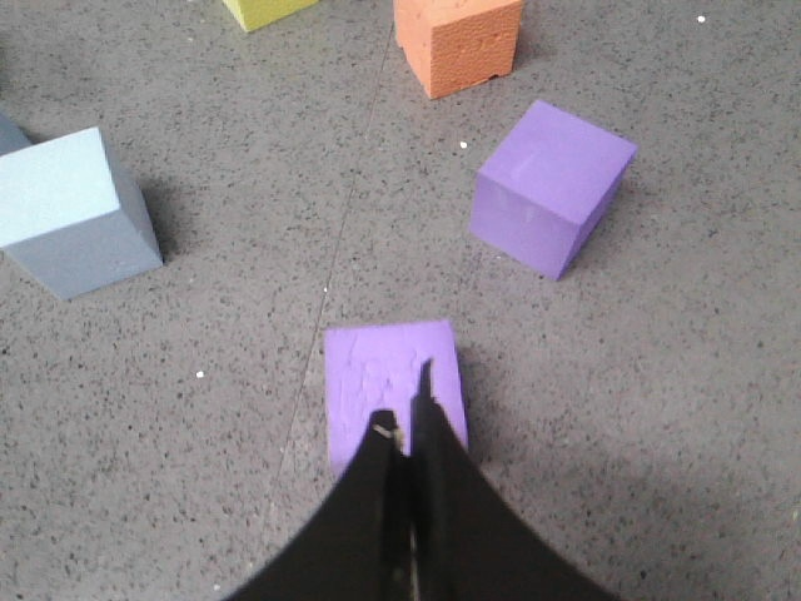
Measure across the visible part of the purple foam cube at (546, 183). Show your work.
Actual span: about 8.0 cm
Endpoints: (507, 252), (582, 120)
Span in the image = sqrt((582 - 507)^2 + (252 - 120)^2) = 152 px
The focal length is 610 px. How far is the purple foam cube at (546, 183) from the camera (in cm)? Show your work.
Distance = focal length * actual span / span in the image = 610 * 8.0 / 152 = 32.1 cm
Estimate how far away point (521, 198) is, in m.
0.308
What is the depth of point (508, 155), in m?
0.317
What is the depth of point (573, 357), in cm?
33.1
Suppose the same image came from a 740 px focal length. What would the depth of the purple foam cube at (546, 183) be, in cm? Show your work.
Distance = focal length * actual span / span in the image = 740 * 8.0 / 152 = 38.9 cm
